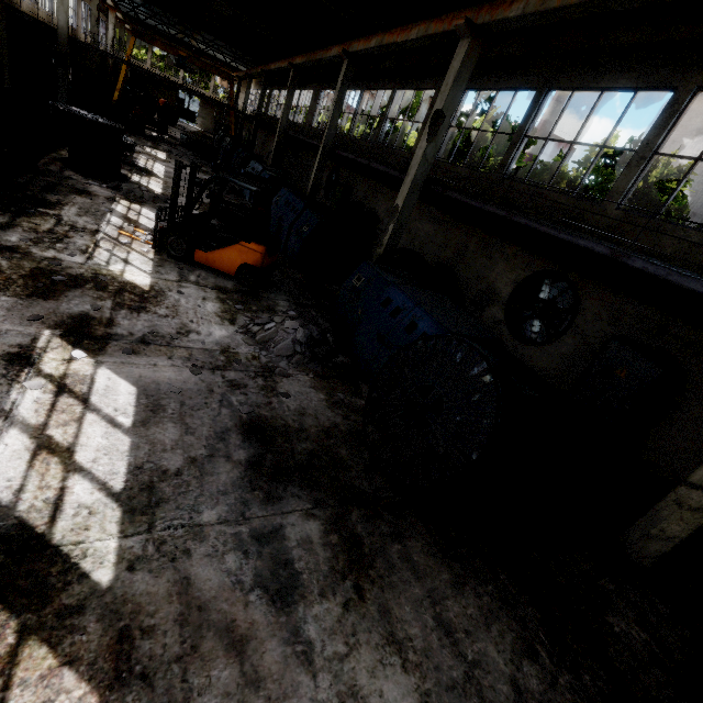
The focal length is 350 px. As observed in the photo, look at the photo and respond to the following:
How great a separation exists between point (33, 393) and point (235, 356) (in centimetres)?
276

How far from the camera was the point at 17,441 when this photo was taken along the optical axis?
143 inches

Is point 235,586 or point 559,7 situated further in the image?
point 559,7

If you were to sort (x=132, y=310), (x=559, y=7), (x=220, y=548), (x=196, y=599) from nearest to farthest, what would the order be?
(x=196, y=599) < (x=220, y=548) < (x=132, y=310) < (x=559, y=7)

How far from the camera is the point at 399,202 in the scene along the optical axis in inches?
453

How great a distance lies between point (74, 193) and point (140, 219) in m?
1.94

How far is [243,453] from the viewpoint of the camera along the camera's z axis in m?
4.54

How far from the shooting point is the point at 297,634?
3.08 meters

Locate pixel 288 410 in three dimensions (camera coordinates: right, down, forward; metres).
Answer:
(-1.00, 0.93, 5.58)

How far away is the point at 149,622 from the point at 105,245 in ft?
27.0

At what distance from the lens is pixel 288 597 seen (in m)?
3.31

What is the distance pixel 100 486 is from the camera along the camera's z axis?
3547 mm

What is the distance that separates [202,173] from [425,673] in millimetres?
24730

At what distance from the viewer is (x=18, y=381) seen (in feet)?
13.9

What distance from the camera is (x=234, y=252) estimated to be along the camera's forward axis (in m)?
8.66

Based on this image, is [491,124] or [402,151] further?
[491,124]

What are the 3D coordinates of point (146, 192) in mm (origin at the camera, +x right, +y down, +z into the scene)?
(-7194, -5574, 12344)

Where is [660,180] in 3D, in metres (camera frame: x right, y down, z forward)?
(15.00, -8.28, 17.05)

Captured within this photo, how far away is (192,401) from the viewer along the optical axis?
16.4ft

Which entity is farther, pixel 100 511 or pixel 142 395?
pixel 142 395

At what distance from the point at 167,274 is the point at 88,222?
119 inches

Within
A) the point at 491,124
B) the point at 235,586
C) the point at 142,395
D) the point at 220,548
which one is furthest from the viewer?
the point at 491,124

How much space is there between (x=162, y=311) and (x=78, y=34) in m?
45.5
